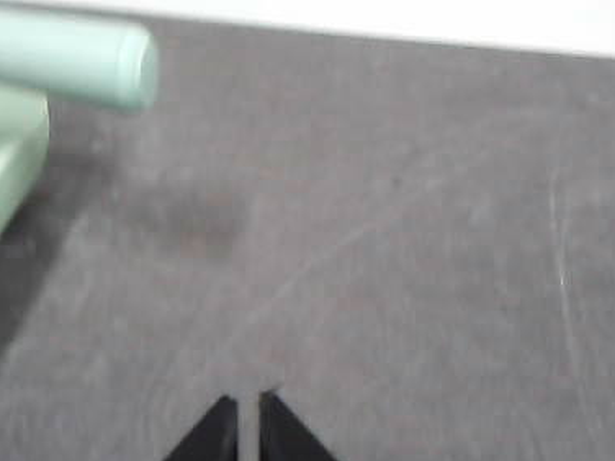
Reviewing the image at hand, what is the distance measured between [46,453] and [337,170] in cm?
26.8

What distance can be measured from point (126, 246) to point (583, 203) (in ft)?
0.915

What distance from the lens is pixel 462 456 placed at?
280 mm

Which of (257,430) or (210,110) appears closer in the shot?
(257,430)

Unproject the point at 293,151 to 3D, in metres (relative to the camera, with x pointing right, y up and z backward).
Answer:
(-0.009, 0.052, -0.487)

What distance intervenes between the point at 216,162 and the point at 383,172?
0.347 ft

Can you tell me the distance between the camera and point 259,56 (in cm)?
63.4

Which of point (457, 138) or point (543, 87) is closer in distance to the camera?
point (457, 138)

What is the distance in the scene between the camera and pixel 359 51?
0.675 m

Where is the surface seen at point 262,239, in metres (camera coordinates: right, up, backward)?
(-0.024, -0.005, -0.391)

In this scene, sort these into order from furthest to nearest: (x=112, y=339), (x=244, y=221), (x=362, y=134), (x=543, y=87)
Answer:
1. (x=543, y=87)
2. (x=362, y=134)
3. (x=244, y=221)
4. (x=112, y=339)

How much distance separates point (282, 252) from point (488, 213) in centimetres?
13.6

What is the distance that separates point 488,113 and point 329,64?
14.2 cm

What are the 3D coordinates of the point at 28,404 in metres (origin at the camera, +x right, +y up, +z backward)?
(-0.106, -0.066, -0.273)

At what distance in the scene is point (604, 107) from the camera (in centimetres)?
61.6

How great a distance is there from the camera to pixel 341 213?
0.425m

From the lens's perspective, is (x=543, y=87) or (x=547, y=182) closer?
(x=547, y=182)

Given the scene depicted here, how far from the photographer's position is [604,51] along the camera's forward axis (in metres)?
0.719

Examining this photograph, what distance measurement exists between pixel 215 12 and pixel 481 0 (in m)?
0.246

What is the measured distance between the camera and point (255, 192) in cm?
43.4

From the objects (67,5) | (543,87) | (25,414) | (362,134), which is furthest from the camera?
(67,5)

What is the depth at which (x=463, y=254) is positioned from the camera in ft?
1.324

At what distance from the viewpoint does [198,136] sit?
1.600 ft
